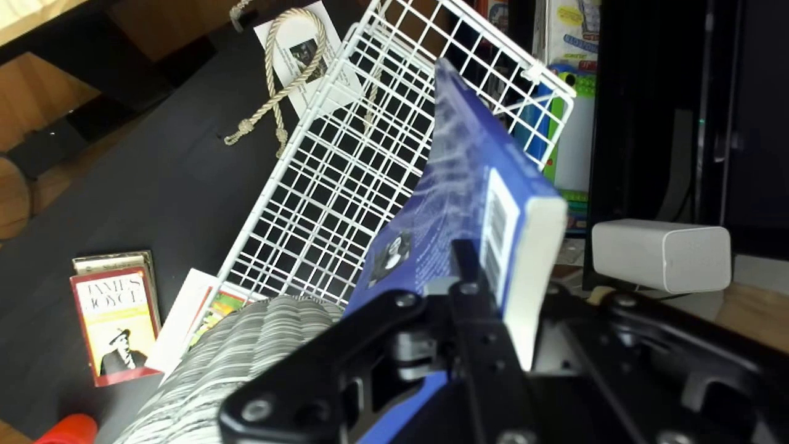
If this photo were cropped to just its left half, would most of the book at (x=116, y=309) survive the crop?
yes
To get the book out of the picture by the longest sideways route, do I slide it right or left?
right
